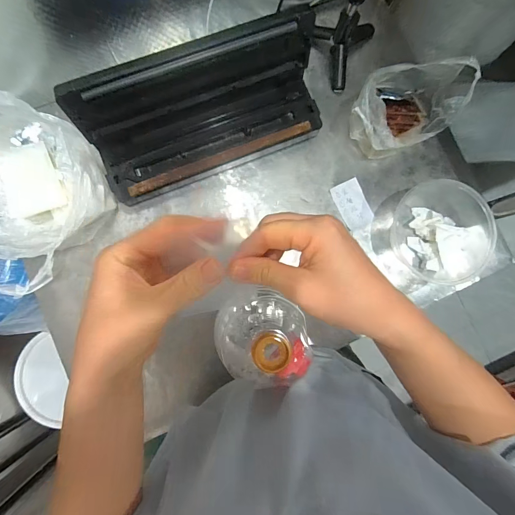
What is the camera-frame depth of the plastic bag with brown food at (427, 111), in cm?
54.9
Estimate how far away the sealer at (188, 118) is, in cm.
50.9
